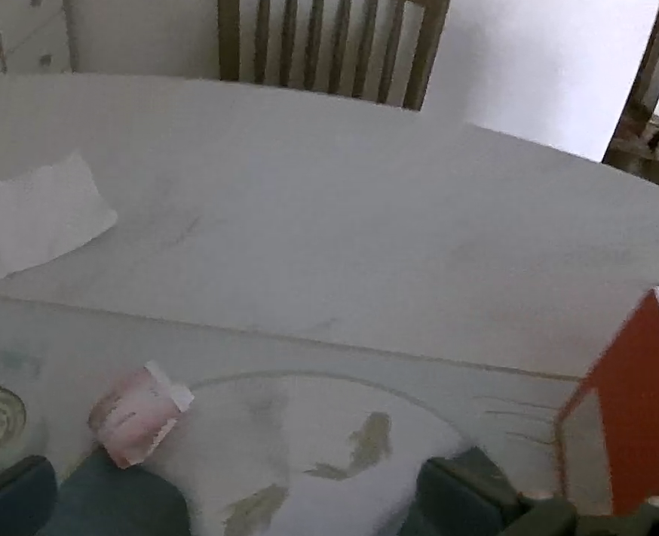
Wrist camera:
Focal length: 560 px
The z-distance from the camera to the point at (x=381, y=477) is 25.8cm.
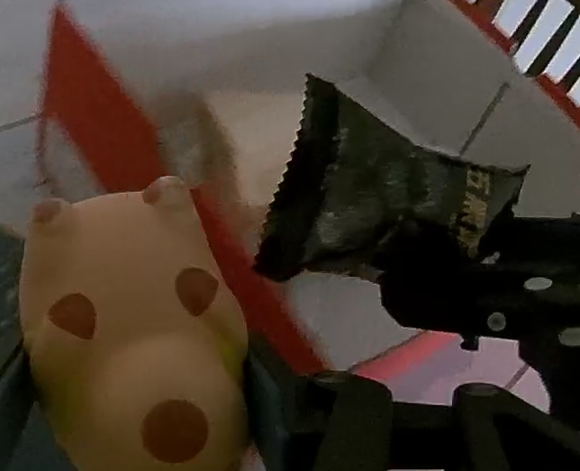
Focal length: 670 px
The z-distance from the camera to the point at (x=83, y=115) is 29.2cm.
